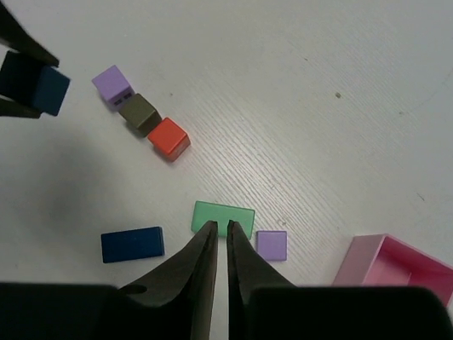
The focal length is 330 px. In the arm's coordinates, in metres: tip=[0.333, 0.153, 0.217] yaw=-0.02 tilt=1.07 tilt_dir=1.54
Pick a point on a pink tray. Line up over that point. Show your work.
Pink tray: at (398, 265)
Where the gripper would land: (226, 243)
Gap right in the picture ~ 0.181 m
Gap up in the picture ~ -0.022 m
Picture right, in the arm's axes = (cos(yaw), sin(yaw)) = (cos(-0.02), sin(-0.02)) = (1.000, -0.020)
Picture up, in the arm's axes = (-sin(yaw), cos(yaw)) = (0.020, 1.000)
Move = gap right * picture right + gap up * picture up = 0.181 * (1.000, -0.020) + (-0.022) * (0.020, 1.000) = (0.181, -0.026) m
New position = tip + move = (0.333, 0.153) + (0.181, -0.026) = (0.514, 0.127) m
Length of the move = sqrt(0.181**2 + (-0.026)**2) = 0.183 m
Lined up before moving (within 0.02 m)? 0.183 >= 0.02, so no
